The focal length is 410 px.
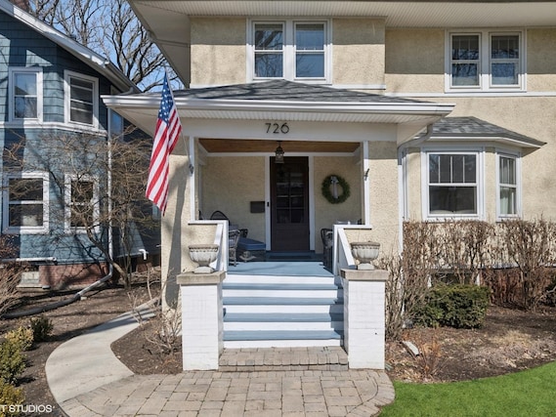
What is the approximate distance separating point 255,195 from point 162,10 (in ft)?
15.0

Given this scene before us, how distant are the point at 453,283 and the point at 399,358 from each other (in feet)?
10.2

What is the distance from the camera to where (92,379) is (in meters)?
4.94

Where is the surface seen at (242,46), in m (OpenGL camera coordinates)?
(-0.78, 3.61, -9.05)

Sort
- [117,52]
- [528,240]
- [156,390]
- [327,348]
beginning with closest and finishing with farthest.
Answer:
1. [156,390]
2. [327,348]
3. [528,240]
4. [117,52]

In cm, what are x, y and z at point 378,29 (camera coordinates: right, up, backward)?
(227, 402, -910)

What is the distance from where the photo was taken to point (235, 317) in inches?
238

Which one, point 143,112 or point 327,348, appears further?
point 143,112

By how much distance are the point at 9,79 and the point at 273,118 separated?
29.5 feet

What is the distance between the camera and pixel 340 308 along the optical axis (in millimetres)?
6154

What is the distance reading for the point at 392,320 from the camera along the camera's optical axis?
6017 millimetres

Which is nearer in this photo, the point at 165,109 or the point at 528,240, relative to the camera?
the point at 165,109

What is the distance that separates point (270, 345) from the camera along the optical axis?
5686 millimetres

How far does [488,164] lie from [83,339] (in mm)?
9091

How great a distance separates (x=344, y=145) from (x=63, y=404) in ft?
21.6

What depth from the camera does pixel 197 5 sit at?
28.2 ft

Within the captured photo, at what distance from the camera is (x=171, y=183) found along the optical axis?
6.84 meters

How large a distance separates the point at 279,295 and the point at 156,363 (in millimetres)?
2040

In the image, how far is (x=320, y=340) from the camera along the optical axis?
5651mm

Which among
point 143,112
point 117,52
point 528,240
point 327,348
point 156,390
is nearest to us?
point 156,390

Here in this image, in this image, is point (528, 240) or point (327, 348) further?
point (528, 240)

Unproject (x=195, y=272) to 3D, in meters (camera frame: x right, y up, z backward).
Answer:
(-1.05, -0.83, -5.23)

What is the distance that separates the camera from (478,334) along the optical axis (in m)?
6.46
